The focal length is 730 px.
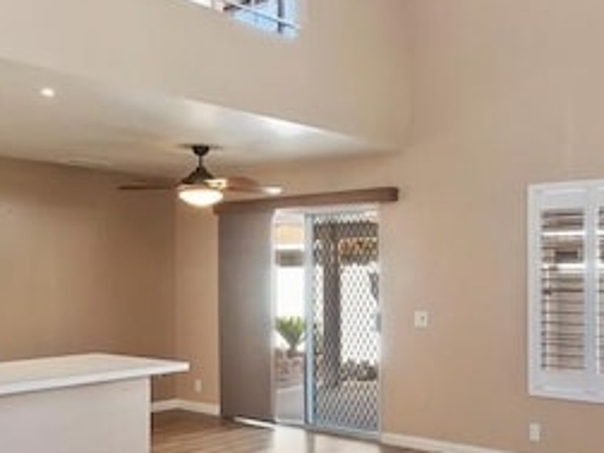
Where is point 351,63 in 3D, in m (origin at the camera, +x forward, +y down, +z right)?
(5.78, -1.26, 0.41)

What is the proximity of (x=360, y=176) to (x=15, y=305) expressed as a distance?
345 centimetres

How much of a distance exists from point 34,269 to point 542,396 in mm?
4881

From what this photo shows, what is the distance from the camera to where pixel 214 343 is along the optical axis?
799 cm

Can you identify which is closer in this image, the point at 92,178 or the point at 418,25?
the point at 418,25

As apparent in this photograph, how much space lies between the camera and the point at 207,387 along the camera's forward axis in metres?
8.05

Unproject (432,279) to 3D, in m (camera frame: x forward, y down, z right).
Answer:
(6.16, 0.46, 1.14)

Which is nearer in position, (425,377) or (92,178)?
(425,377)

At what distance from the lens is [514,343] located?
18.5 feet

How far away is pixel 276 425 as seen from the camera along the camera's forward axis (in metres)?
7.22

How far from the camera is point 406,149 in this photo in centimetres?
637

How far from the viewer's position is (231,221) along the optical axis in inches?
308

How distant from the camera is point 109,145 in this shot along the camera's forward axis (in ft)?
20.4

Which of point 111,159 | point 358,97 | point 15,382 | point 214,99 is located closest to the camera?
point 15,382

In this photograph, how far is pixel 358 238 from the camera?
6942 millimetres

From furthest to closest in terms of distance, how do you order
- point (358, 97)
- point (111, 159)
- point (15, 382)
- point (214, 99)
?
1. point (111, 159)
2. point (358, 97)
3. point (214, 99)
4. point (15, 382)

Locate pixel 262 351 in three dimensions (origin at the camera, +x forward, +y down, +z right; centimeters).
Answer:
(745, 127, -37)

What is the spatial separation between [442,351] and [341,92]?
7.52 feet

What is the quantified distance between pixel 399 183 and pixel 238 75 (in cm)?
210

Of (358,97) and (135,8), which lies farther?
(358,97)

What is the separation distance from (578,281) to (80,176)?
5028 mm

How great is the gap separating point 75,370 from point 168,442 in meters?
2.65

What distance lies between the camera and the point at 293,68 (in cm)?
526
